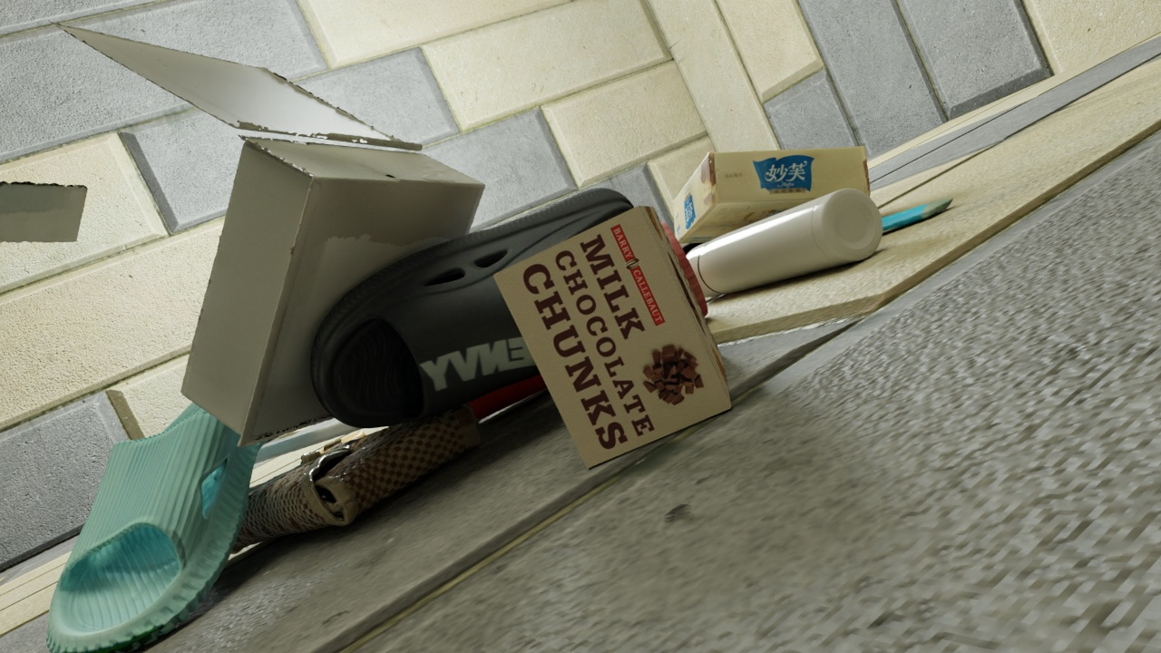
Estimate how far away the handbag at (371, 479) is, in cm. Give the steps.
Edges: (237, 533), (477, 426)
Actual size across the line of sight ~ 18.0 cm
Size in the image = sqrt((477 - 237)**2 + (533 - 426)**2) = 263 px
Focal length ~ 830 px
Depth = focal length * actual size / size in the image = 830 * 18.0 / 263 = 56.8 cm
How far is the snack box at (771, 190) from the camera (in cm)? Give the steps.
Edges: (674, 207), (865, 150)
Actual size across the line of sight ~ 21.1 cm
Size in the image = sqrt((865 - 674)**2 + (207 - 150)**2) = 199 px
Depth = focal length * actual size / size in the image = 830 * 21.1 / 199 = 88.0 cm
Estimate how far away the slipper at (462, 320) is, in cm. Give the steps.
Edges: (320, 327), (633, 207)
Actual size across the line of sight ~ 21.7 cm
Size in the image = sqrt((633 - 320)**2 + (327 - 207)**2) = 335 px
Depth = focal length * actual size / size in the image = 830 * 21.7 / 335 = 53.8 cm
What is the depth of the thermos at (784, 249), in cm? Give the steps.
Edges: (697, 276), (880, 214)
Actual size across the line of sight ~ 16.0 cm
Size in the image = sqrt((880 - 697)**2 + (276 - 214)**2) = 193 px
Depth = focal length * actual size / size in the image = 830 * 16.0 / 193 = 68.8 cm
